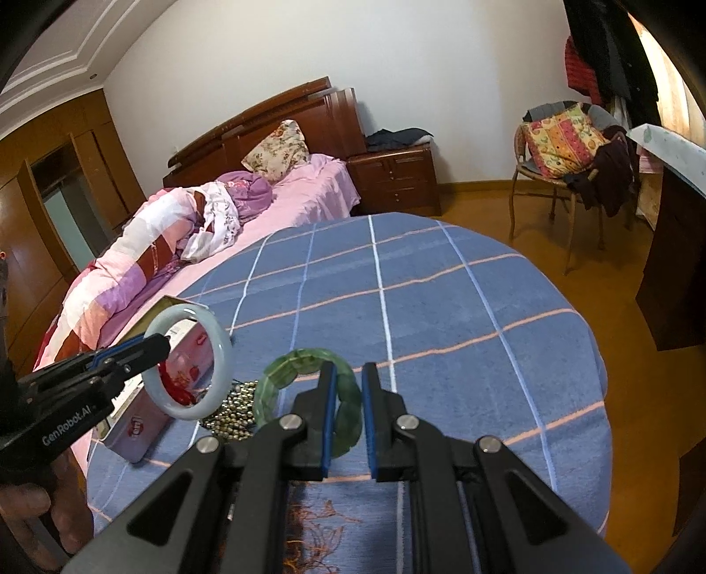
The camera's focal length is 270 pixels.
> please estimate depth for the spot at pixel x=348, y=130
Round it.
About 1.49 metres.
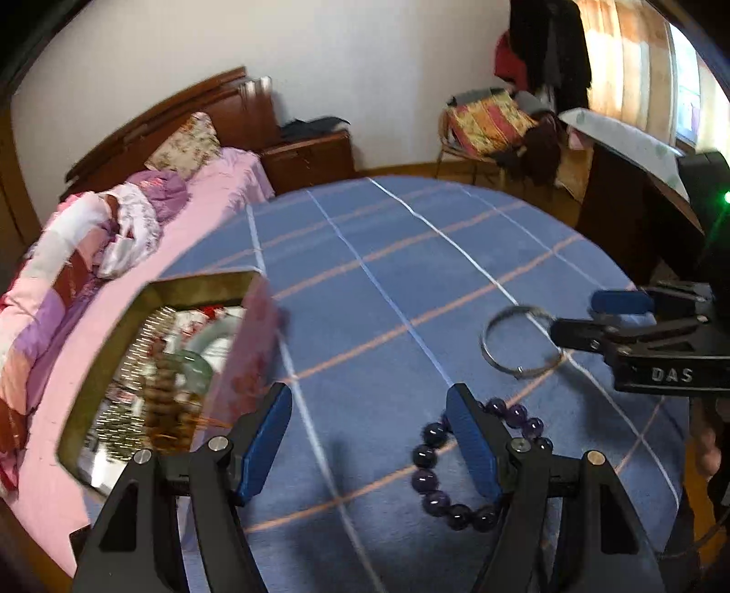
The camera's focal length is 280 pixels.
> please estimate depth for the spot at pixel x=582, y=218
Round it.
About 0.94 metres.
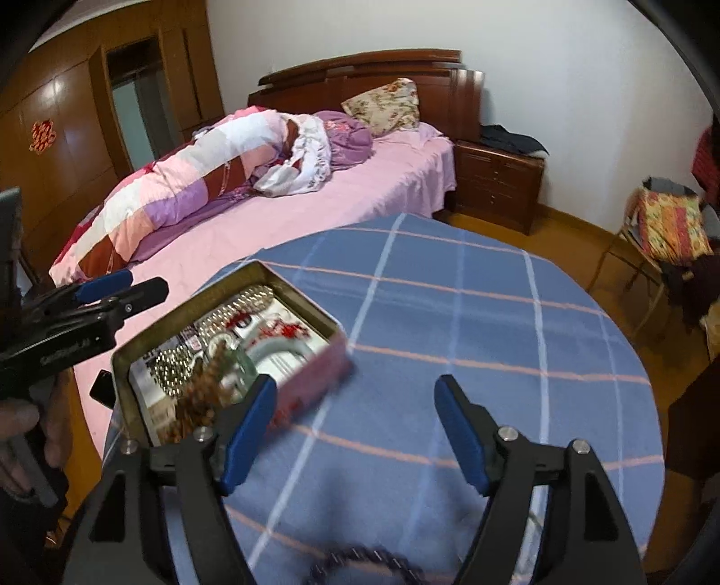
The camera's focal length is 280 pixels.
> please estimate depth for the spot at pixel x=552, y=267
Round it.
About 0.28 metres.
